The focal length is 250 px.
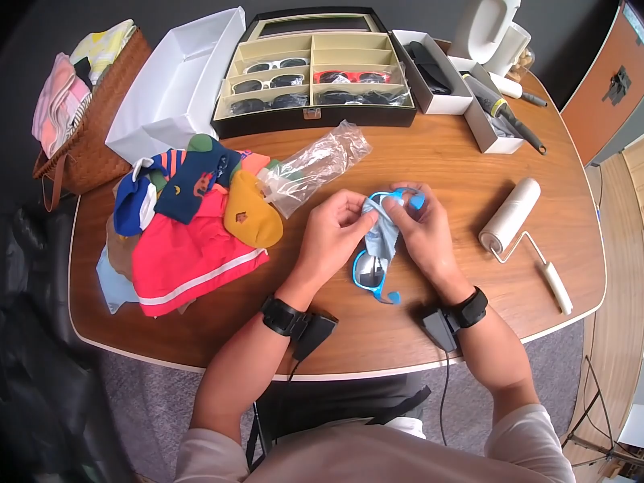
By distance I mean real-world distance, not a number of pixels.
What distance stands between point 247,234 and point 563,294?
0.55 m

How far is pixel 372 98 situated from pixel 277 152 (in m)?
0.19

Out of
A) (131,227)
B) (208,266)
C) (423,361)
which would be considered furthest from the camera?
(208,266)

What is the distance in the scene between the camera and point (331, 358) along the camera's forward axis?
1.021 feet

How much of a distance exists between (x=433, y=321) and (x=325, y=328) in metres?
0.14

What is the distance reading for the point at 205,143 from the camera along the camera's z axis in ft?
0.96

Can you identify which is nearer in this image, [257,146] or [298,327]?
[298,327]

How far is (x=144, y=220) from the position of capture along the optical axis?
25.5 centimetres

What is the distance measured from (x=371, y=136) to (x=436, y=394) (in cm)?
111.9

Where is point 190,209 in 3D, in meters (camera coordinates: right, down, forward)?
(-0.165, -0.040, 0.278)

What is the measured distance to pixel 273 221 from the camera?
345mm

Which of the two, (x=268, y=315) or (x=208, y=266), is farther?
(x=208, y=266)

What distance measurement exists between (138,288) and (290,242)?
22.6 cm

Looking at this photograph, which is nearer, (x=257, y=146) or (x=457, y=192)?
(x=457, y=192)

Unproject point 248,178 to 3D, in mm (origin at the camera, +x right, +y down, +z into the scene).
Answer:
(-100, -85, 321)

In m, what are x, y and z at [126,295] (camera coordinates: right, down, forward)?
(-0.354, 0.095, 0.337)

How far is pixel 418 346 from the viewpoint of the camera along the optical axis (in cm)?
31.0

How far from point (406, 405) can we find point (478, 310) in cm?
29.6

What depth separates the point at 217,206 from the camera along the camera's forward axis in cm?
32.0

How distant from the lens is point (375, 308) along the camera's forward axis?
0.33 metres

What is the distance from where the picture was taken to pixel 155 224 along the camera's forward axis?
26.1 cm

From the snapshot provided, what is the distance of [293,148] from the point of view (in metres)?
0.41

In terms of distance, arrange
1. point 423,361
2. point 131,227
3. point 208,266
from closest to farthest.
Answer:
1. point 131,227
2. point 423,361
3. point 208,266
